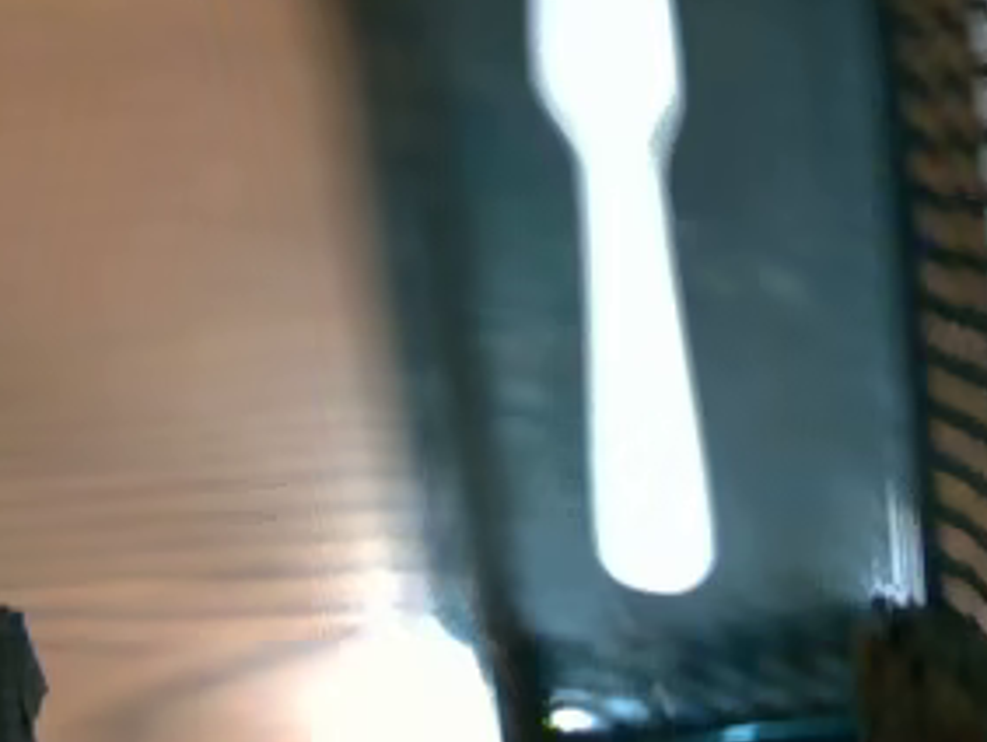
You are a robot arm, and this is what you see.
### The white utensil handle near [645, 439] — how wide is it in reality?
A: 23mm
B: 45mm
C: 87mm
A: 23mm

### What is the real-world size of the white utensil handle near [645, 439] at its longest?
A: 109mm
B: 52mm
A: 109mm

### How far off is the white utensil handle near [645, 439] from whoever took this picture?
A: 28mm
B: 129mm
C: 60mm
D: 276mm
D: 276mm

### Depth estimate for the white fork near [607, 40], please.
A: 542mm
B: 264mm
B: 264mm

